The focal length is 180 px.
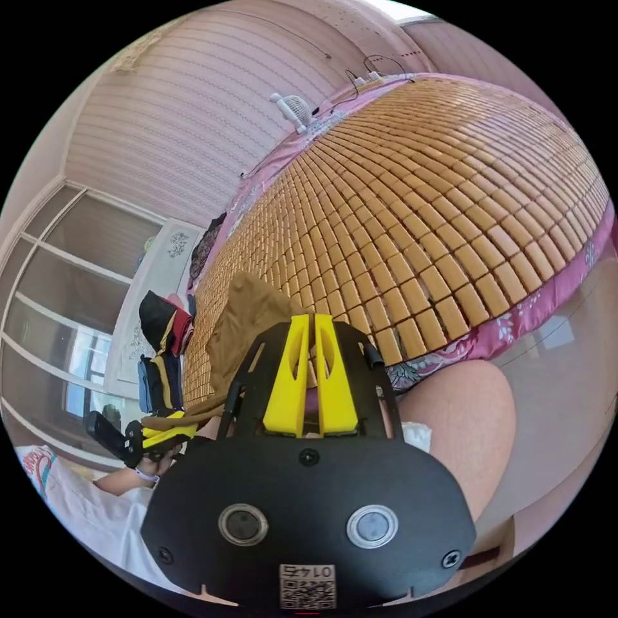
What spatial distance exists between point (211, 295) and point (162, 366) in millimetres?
517

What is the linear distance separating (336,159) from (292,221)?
8.91 inches

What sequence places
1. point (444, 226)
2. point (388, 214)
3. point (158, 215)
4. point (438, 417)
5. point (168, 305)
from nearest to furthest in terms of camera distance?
point (438, 417) → point (444, 226) → point (388, 214) → point (168, 305) → point (158, 215)

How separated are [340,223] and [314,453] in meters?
0.334

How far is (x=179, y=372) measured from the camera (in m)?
0.858

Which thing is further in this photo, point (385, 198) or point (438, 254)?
point (385, 198)

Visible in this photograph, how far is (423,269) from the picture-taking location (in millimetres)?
183

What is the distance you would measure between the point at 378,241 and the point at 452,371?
0.194m

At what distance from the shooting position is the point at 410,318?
184mm

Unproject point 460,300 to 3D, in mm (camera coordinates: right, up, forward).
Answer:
(157, 15, 146)

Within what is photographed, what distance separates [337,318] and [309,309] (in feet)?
0.187

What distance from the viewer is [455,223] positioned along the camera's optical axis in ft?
0.526

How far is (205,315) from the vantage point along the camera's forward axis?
0.760m

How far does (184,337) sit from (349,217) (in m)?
1.002

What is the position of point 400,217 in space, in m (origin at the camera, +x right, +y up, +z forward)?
(0.133, 0.139, 0.218)

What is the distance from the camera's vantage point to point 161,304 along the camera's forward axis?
0.799 metres

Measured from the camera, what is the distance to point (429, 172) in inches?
7.59

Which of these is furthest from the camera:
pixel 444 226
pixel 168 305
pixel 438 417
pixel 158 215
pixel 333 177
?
pixel 158 215

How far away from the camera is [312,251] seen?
1.095 ft

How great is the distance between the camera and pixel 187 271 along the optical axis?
4.908 feet

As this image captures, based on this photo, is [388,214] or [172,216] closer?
[388,214]

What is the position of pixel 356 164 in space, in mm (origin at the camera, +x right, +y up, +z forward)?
(112, 344, 320)

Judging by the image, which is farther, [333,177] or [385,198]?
[333,177]
